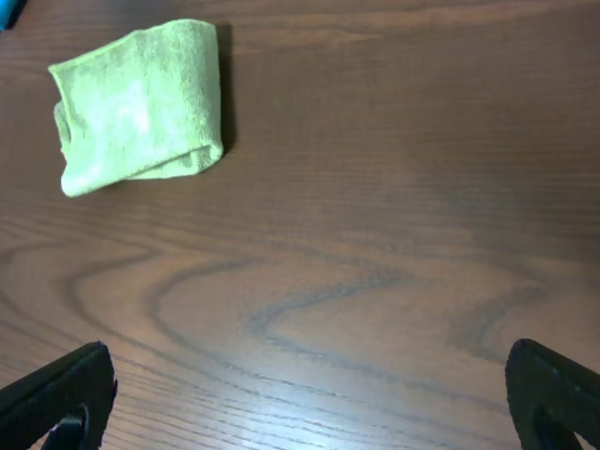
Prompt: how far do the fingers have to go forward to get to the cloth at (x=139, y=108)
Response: 26.1 cm.

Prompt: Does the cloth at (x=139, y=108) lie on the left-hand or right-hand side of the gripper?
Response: Left.

